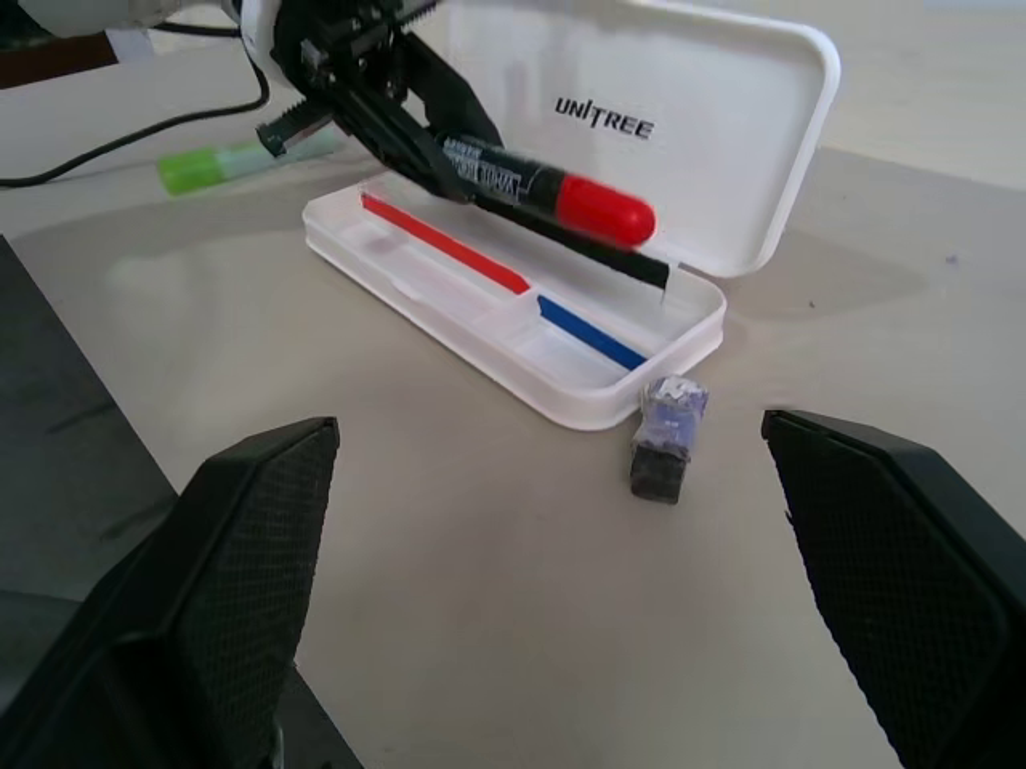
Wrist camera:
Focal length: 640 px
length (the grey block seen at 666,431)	4.0cm
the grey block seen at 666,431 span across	1.6cm
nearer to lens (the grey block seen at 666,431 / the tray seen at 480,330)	The grey block
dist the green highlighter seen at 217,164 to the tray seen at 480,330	24.6cm
